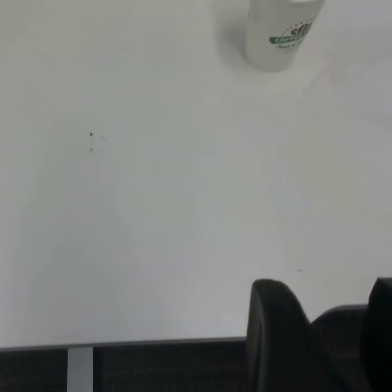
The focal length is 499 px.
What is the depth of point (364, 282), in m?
0.49
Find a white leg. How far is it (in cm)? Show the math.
Pixel: (79, 371)
Endpoints: (67, 369), (92, 369)
Span in pixels = 92 - 67 = 25 px
Real span: about 5.8 cm
Distance = focal length * real span / span in pixels = 499 * 5.8 / 25 = 115.8 cm
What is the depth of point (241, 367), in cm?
119.6
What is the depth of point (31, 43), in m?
0.64
